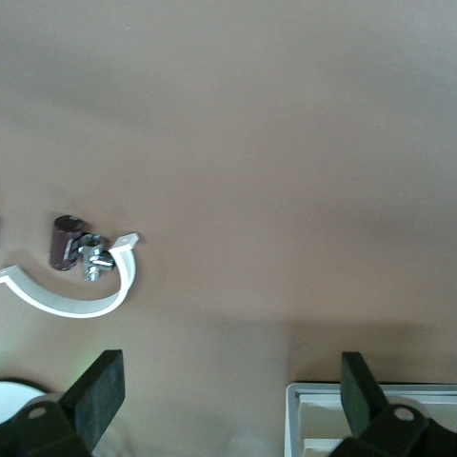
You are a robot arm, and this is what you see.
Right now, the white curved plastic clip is 40.4 cm from the gripper tips.
